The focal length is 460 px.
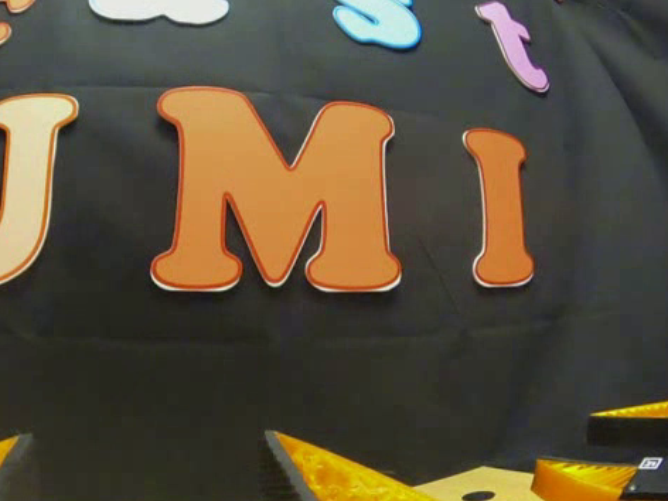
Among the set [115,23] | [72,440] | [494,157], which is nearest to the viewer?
[72,440]

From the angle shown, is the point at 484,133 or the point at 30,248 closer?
the point at 30,248

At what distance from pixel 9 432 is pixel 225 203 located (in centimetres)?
44.7

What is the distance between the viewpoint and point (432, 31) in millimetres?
877

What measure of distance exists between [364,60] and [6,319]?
0.742 meters

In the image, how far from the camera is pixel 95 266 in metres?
0.491

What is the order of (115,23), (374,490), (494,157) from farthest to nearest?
(494,157), (115,23), (374,490)

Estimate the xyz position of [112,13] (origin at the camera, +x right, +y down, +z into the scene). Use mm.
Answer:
(-310, -436, 564)

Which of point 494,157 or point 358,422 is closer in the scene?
point 358,422

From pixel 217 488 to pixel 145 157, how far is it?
522 mm

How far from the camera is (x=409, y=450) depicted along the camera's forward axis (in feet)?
2.169

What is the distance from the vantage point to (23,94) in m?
0.478

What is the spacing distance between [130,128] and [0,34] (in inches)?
11.62

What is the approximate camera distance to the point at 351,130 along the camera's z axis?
0.693 m

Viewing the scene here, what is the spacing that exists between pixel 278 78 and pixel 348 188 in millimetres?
223

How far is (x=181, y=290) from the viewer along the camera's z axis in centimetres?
53.7

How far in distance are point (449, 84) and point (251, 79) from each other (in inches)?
16.60

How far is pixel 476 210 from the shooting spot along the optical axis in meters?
0.792

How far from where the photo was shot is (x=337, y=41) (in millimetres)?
743

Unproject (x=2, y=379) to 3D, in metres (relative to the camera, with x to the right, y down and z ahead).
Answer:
(-0.383, 0.188, 0.416)

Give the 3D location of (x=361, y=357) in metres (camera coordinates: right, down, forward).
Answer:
(0.047, 0.170, 0.640)

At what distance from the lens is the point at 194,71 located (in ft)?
1.974
